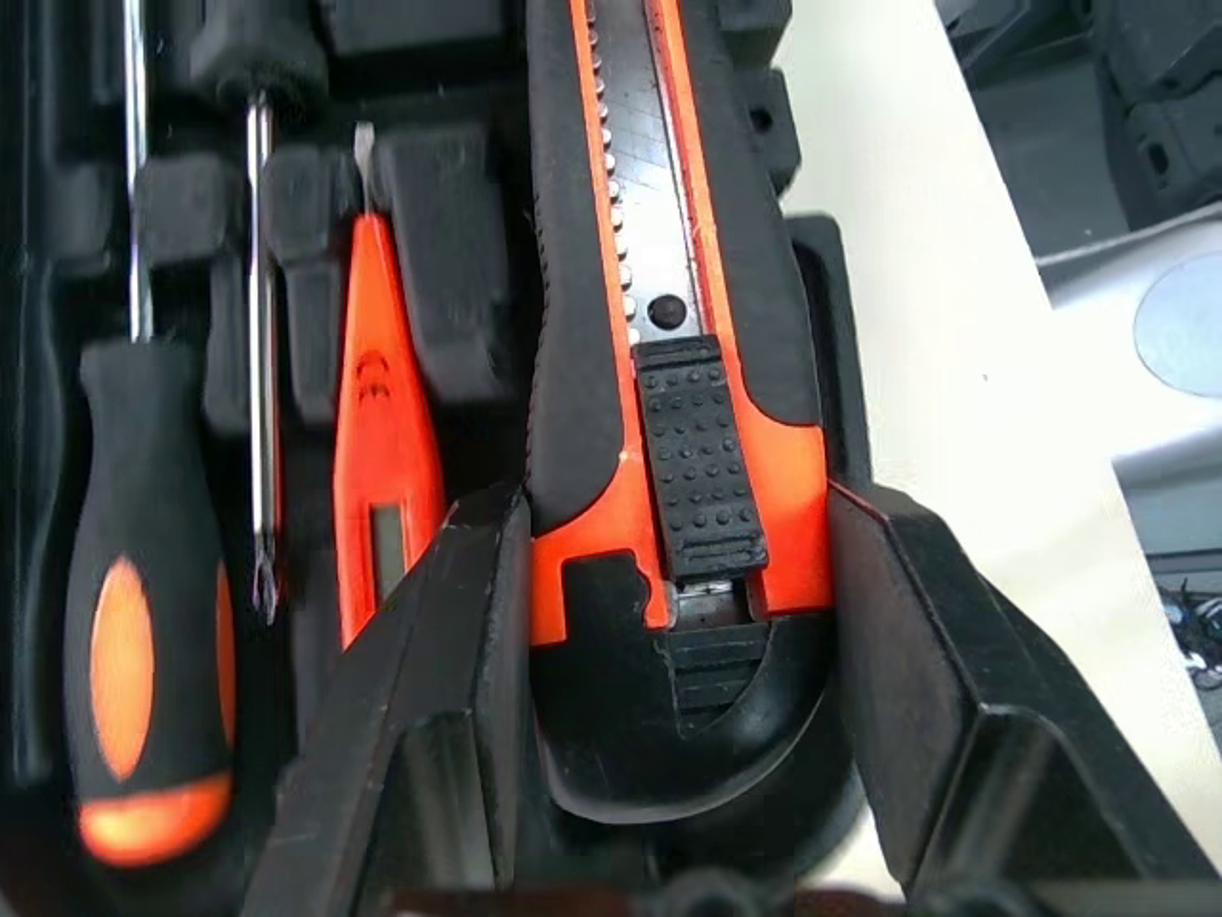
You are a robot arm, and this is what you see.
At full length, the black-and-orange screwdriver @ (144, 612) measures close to 9.1 centimeters.
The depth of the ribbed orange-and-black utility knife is 10.0 centimeters.
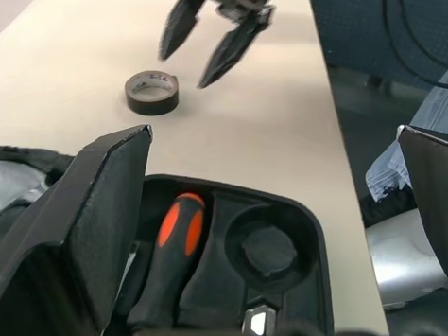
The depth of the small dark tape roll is 36.3 centimeters.
